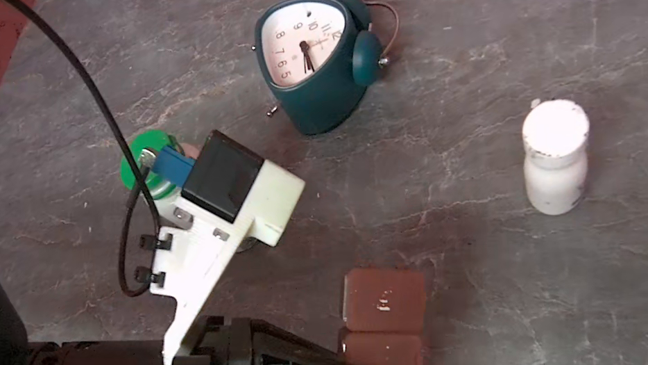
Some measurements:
> Which sideways nudge to the small white bottle at x=558, y=121 is the risky one with the blue-green clock nearby, left or right from the camera's view?
(a) left
(b) right
a
> Scanning this photo from top to bottom, which of the small white bottle at x=558, y=121 or the blue-green clock do you reach last?
(a) the small white bottle
(b) the blue-green clock
a
> An arm moving in from the image's left side grabs the first object it reaches horizontally. Which is it, the blue-green clock or the small white bottle at x=558, y=121?
(a) the small white bottle
(b) the blue-green clock
b
